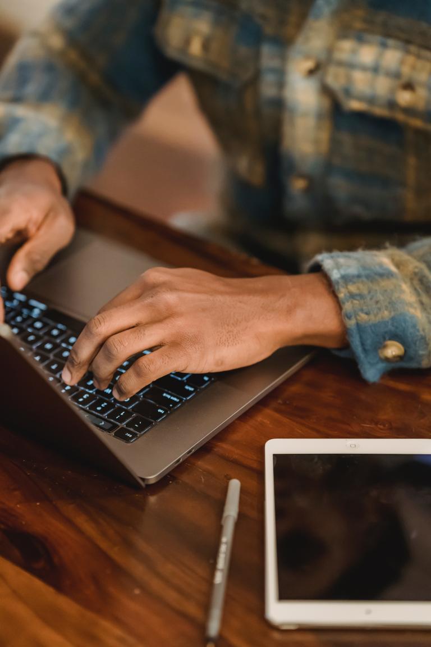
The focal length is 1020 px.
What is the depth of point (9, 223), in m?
0.82
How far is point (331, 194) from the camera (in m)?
0.96
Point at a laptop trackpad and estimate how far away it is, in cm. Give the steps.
Location: (90, 273)
Opposite edges: (35, 294), (144, 253)
Apparent span = √((144 - 35)² + (294 - 253)²) = 116 px
Actual span ≈ 9.5 cm
Depth = focal length × actual span / apparent span = 1020 × 9.5 / 116 = 83.5 cm
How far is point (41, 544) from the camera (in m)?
0.61
